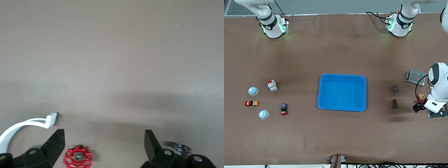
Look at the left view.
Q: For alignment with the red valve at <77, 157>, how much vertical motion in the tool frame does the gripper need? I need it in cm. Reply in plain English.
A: Estimate: 7.2 cm down.
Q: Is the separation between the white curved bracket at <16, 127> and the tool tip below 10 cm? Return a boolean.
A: false
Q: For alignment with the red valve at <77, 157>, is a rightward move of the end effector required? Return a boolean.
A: false
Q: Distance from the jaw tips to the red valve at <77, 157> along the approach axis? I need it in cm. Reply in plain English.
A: Around 6.9 cm to go.
